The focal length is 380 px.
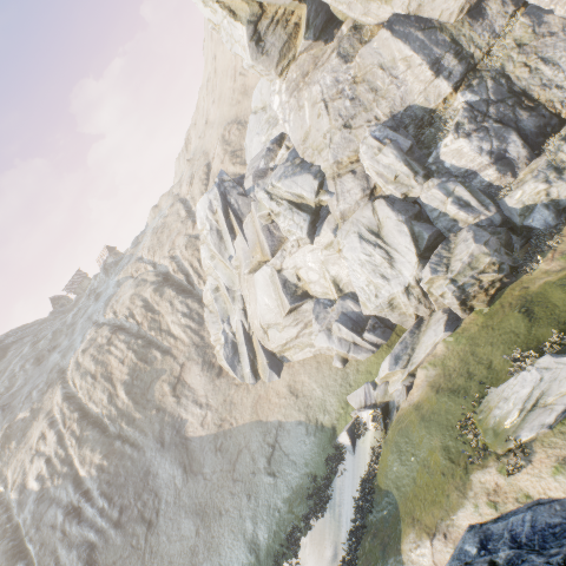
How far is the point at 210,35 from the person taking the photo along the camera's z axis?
6591 cm

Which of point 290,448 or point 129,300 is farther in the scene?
point 129,300

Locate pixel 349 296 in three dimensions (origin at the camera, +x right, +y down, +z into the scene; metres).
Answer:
(3.96, 0.83, 23.53)

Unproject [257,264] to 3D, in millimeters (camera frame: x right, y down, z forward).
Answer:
(-2053, -1386, 28715)

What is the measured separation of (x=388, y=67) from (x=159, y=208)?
56558mm

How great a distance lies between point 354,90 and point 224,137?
29.5 metres

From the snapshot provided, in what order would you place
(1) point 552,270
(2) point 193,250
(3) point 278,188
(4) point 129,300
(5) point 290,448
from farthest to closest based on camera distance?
(4) point 129,300 > (2) point 193,250 > (3) point 278,188 > (5) point 290,448 > (1) point 552,270

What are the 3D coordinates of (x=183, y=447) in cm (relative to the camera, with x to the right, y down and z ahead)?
(-787, 1282, 2894)

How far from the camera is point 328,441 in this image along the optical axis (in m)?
20.9

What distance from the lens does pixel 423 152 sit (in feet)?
66.2

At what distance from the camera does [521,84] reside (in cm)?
1794

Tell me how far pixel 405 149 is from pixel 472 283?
7658 millimetres

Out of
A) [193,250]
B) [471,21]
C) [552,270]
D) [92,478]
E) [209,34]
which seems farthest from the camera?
[209,34]

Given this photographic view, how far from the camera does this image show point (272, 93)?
27684 mm

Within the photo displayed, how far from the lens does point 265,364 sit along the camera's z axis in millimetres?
27915

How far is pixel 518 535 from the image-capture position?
6.38 metres

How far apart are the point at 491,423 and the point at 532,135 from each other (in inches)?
504

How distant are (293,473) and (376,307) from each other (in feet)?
34.5

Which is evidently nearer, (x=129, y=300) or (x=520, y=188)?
(x=520, y=188)

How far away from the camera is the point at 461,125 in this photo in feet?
60.8

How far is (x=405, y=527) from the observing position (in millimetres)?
14167

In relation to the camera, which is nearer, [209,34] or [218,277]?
[218,277]

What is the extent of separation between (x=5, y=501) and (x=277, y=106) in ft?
148
